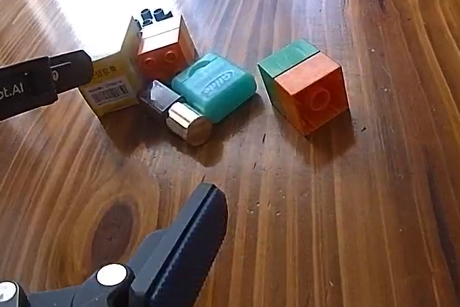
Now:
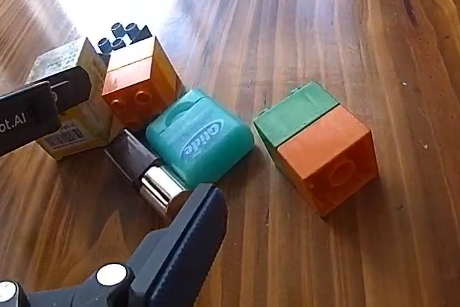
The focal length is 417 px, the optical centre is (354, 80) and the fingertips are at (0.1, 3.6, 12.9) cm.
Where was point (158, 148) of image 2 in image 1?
[181, 91]
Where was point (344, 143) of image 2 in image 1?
[322, 73]
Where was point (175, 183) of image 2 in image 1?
[194, 113]
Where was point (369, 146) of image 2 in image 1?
[342, 84]
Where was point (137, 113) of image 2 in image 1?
[164, 70]
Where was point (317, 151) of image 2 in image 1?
[303, 78]
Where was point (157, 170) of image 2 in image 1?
[180, 105]
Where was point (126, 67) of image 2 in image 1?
[157, 35]
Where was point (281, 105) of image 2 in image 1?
[278, 53]
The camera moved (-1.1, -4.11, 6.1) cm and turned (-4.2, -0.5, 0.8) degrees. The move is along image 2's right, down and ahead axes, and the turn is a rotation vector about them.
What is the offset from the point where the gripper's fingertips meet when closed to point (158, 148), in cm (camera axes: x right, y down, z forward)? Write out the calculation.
Same point in image 1: (181, 91)
Lens distortion: large, but it mostly cancels out here
With the camera's turn undone = (181, 91) rotated by (4.2, 0.5, -0.8) degrees = (185, 63)
Disparity in y = 63 − 148 = -85 px
Pixels from centre = 63 − 80 = -17 px
Depth = (focal length × move down − pixels from centre × move ahead) ÷ disparity = (417 × (-4.11) − (-17) × 6.1) ÷ (-85) = (-1713.87 − (-103.7)) ÷ (-85) = -1610.17 ÷ (-85) = 18.9 cm
Right of the camera ≈ -9.7 cm
Down from the camera ≈ 3.4 cm
From the fingertips = (right, down, depth) − fingertips = (-9.7, 3.4, 18.9) − (0.1, 3.6, 12.9) = (-9.8, -0.2, 6.0) cm
Is that point where the fingertips would close? no
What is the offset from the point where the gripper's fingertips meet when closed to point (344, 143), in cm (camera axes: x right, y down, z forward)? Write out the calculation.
Same point in image 1: (322, 73)
Lens distortion: small
With the camera's turn undone = (322, 73) rotated by (4.2, 0.5, -0.8) degrees = (325, 43)
Disparity in y = 43 − 143 = -100 px
Pixels from centre = 43 − 80 = -37 px
Depth = (focal length × move down − pixels from centre × move ahead) ÷ disparity = (417 × (-4.11) − (-37) × 6.1) ÷ (-100) = (-1713.87 − (-225.7)) ÷ (-100) = -1488.17 ÷ (-100) = 14.9 cm
Right of the camera = (x − centre x) × depth ÷ focal length = (344 − 354) × 14.9 ÷ 417 = -0.4 cm
Down from the camera = (y − centre y) × depth ÷ focal length = (143 − 80) × 14.9 ÷ 417 = 2.3 cm
From the fingertips = (right, down, depth) − fingertips = (-0.4, 2.3, 14.9) − (0.1, 3.6, 12.9) = (-0.5, -1.3, 2.0) cm
Is that point where the fingertips would close? no
